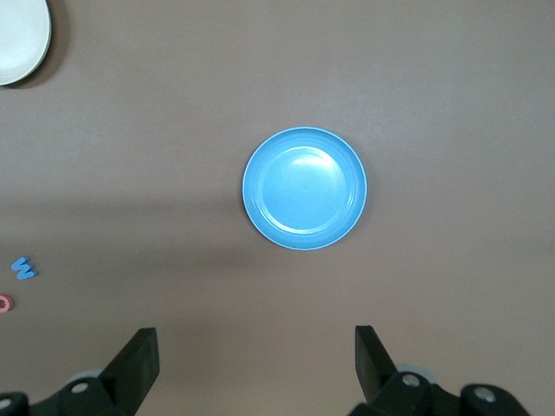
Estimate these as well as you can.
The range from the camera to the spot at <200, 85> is 0.540 meters.
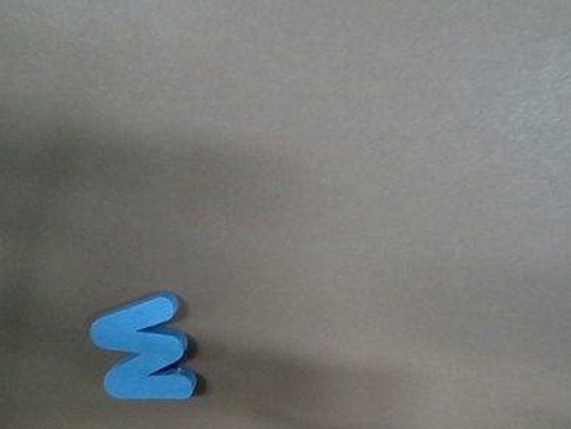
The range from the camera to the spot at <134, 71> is 0.202 meters.
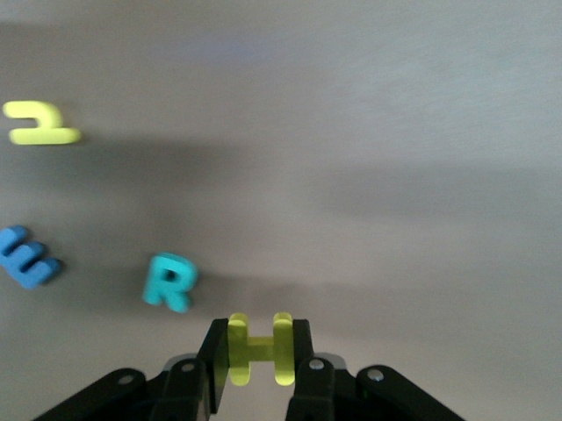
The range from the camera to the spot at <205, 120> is 0.191 meters.
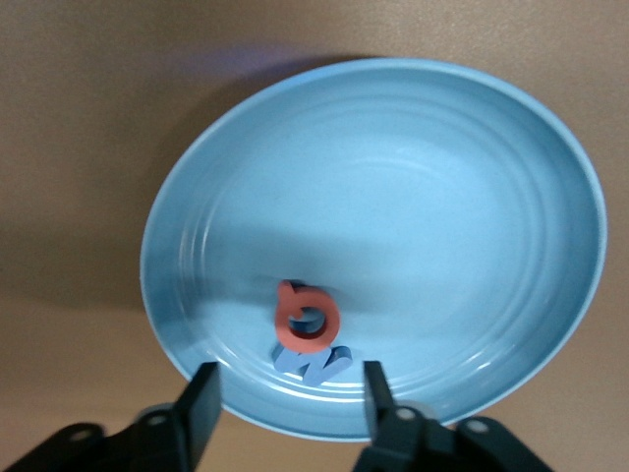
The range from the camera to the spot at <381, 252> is 0.175 meters.
